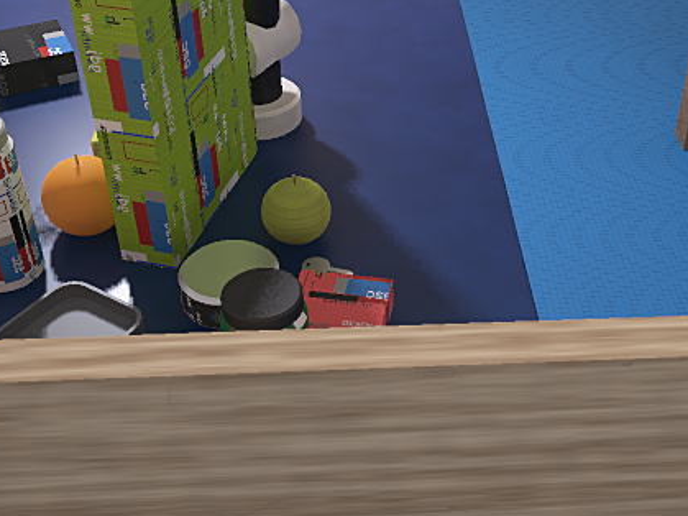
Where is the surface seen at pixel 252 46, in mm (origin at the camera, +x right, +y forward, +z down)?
(-92, 983, -211)

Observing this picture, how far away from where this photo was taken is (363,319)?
0.796 meters

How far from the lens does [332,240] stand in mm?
923

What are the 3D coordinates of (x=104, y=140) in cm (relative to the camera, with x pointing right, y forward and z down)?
(-19.8, 82.7, -9.8)

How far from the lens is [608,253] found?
6.353 feet

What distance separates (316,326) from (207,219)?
0.683 ft

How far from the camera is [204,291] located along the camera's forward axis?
81.9 centimetres

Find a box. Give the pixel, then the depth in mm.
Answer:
[166,66], 807 mm

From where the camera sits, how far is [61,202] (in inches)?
35.22

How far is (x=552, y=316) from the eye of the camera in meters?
1.803

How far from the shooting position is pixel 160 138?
0.819 metres

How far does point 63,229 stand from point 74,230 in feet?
0.038

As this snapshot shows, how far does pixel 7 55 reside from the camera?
1143 mm
